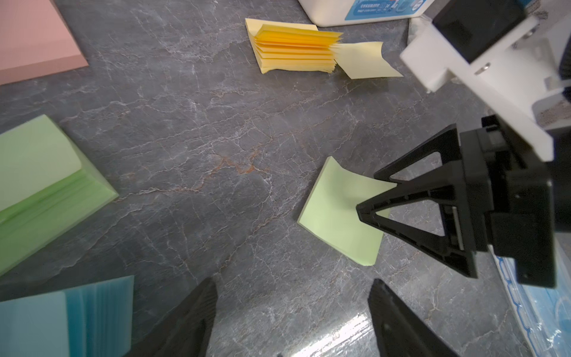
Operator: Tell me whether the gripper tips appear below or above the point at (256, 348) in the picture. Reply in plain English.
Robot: In the picture, the gripper tips are above the point at (256, 348).
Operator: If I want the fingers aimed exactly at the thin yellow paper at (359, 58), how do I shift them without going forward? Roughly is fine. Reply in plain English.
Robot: 10 centimetres to the right and 10 centimetres up to line up with the thin yellow paper at (359, 58).
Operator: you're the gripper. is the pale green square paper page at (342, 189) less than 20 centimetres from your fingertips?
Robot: yep
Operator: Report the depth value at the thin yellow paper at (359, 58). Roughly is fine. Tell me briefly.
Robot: 29 centimetres, roughly.
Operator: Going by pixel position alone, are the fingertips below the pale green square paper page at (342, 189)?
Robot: Yep.
